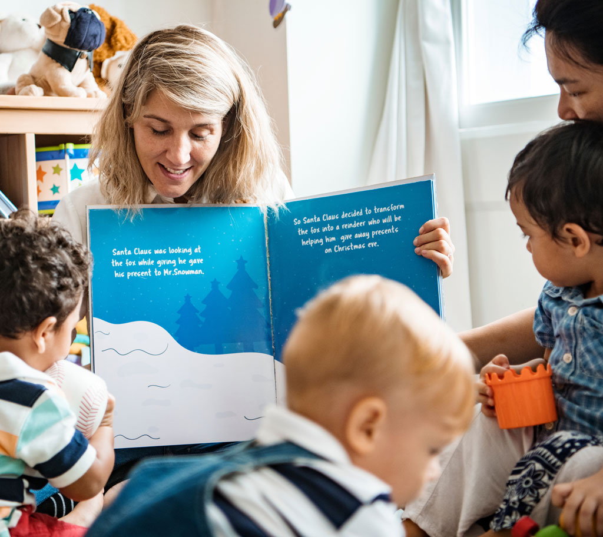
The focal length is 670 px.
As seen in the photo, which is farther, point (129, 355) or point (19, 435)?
point (129, 355)

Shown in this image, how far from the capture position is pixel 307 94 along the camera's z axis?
2.12m

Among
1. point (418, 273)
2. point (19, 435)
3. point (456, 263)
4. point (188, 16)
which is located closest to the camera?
point (19, 435)

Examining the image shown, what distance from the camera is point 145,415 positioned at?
130 cm

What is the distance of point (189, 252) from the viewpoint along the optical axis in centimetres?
134

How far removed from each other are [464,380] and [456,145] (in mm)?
1508

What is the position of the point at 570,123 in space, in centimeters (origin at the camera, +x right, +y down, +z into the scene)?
(43, -23, 106)

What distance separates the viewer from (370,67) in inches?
87.0

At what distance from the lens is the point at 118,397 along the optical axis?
1295mm

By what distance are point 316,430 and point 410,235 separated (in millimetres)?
700

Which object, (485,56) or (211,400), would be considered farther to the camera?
(485,56)

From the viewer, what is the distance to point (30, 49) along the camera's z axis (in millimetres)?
2092

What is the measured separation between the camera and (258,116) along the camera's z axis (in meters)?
1.47

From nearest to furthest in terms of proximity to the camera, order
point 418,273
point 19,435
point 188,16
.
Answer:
point 19,435 → point 418,273 → point 188,16

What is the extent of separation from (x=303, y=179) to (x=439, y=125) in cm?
45

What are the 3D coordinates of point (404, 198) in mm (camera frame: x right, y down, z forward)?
(192, -132, 1245)

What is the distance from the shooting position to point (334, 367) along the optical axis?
2.00ft

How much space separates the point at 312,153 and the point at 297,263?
2.93ft

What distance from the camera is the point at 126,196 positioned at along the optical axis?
4.47 feet

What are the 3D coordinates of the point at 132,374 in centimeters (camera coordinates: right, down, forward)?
(-33, 21, 130)

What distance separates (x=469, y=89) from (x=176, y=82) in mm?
1162

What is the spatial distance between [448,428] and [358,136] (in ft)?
5.47
